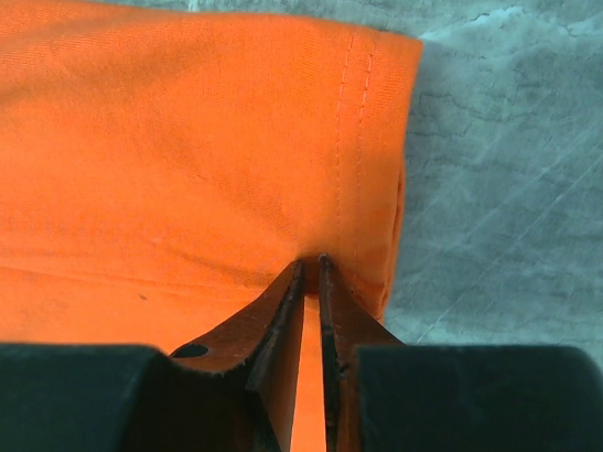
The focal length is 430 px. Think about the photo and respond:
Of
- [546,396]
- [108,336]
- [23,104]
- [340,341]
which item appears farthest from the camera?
[108,336]

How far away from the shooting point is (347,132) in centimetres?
12.4

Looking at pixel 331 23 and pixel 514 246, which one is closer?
pixel 331 23

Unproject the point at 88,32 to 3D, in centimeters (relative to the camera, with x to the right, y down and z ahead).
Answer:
(-5.8, -5.3, 12.0)

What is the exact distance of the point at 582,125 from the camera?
11.7cm

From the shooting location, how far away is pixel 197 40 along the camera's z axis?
0.12m

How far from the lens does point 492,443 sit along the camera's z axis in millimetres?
29

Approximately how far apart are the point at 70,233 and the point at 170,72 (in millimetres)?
71

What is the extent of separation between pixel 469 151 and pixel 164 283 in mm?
114

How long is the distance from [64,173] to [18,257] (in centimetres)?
4.2

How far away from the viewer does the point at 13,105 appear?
0.14 metres

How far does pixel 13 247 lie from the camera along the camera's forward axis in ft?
0.52

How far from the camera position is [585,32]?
10.6 centimetres

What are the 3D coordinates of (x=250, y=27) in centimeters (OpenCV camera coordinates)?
(-1.3, -5.2, 11.4)

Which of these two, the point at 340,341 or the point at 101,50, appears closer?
the point at 340,341

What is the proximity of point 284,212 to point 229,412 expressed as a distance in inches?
3.22

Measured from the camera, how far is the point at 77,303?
173 millimetres

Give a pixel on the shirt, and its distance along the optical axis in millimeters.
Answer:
[163, 121], 130 millimeters
